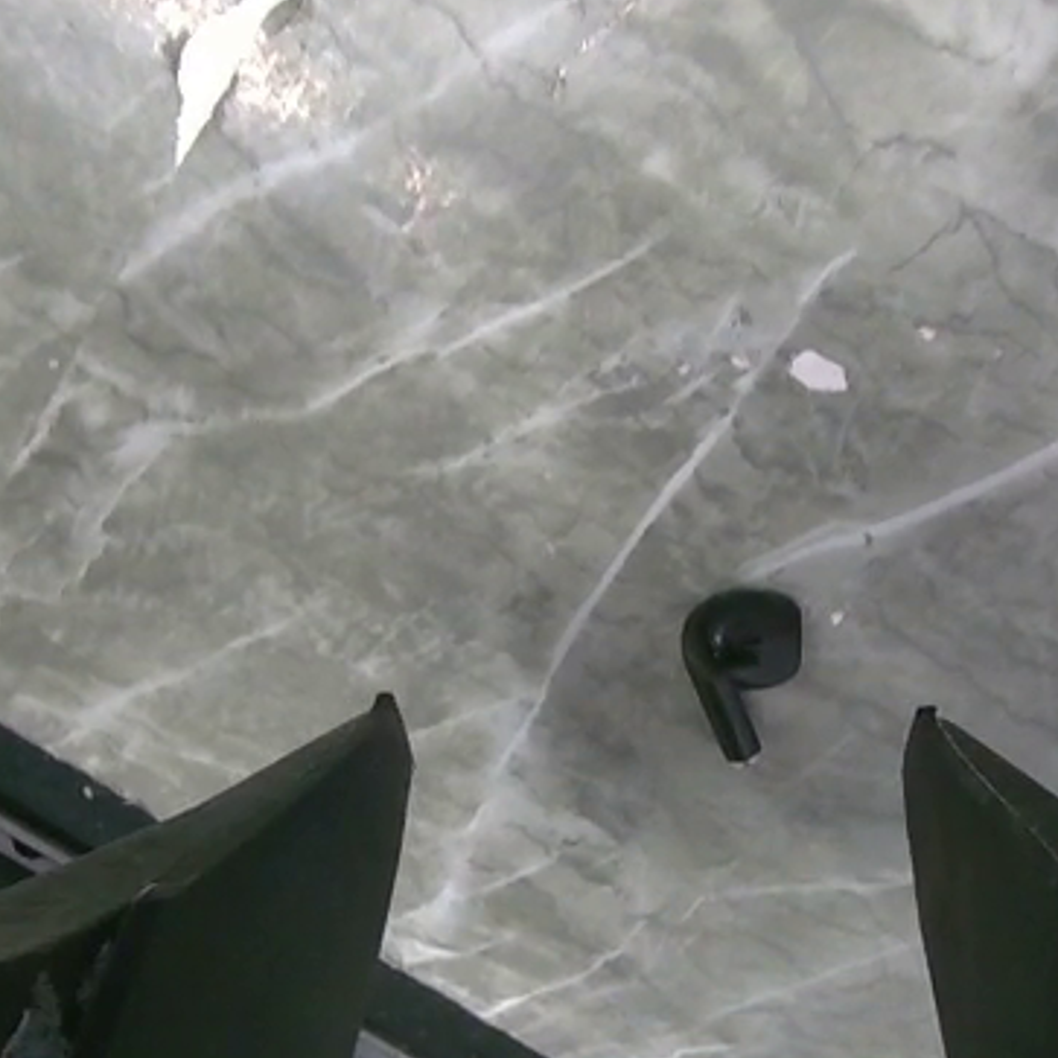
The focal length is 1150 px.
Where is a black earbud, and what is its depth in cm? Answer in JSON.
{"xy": [744, 633], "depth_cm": 16.9}
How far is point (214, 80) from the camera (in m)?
0.15
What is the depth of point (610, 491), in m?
0.17
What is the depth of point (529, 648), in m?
0.18
